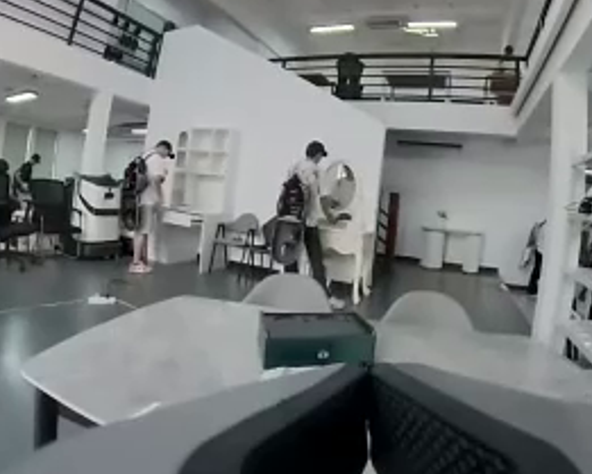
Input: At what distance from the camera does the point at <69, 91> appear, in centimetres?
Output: 495.4 centimetres.
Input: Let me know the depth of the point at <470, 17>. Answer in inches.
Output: 265.6 inches.
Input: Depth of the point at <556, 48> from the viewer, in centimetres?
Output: 216.7 centimetres.
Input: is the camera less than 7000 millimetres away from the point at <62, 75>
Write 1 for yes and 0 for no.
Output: 1
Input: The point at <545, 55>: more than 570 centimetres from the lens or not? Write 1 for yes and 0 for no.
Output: 0
